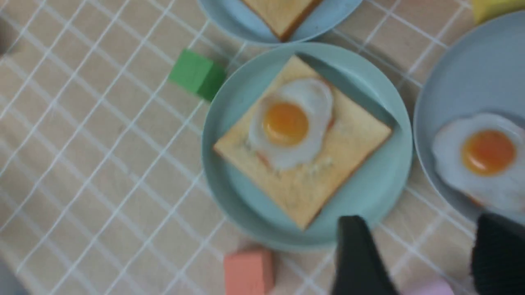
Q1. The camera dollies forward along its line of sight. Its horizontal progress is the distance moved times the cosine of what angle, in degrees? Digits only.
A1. 73

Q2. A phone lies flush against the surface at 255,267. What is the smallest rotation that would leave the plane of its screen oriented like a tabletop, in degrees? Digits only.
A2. 0

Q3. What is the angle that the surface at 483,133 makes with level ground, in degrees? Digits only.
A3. 18

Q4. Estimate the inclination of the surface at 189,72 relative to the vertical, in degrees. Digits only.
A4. 89

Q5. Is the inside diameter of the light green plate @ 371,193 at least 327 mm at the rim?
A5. No

